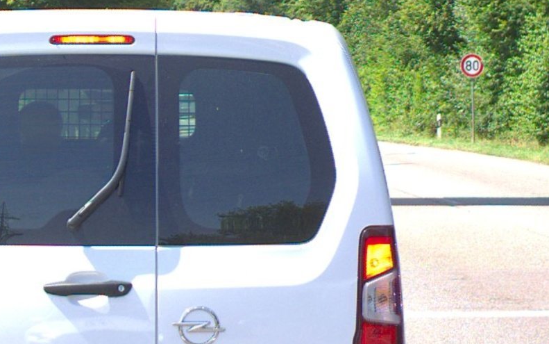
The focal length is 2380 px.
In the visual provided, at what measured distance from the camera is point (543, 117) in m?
70.8

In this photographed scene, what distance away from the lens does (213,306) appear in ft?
21.7

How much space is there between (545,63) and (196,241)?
63660 mm

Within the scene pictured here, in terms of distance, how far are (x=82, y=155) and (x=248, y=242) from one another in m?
1.58

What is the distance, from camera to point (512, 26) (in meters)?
72.0

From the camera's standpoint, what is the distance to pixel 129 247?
655cm

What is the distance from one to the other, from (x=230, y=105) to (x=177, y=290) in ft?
5.19

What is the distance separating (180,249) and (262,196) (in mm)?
1607

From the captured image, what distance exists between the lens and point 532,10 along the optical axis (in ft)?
232

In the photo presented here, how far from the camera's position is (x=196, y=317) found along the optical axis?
657 centimetres

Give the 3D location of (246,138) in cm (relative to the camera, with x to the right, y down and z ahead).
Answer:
(-10, -11, 825)

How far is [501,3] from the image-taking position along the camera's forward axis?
71863 mm

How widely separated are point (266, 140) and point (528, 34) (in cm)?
6500

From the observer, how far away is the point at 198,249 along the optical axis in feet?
21.7

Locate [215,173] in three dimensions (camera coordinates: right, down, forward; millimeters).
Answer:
(-166, 5, 6655)

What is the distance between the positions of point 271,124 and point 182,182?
32cm

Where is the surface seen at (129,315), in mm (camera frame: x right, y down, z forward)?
(-403, 394, 6581)

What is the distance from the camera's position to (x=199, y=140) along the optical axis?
671cm
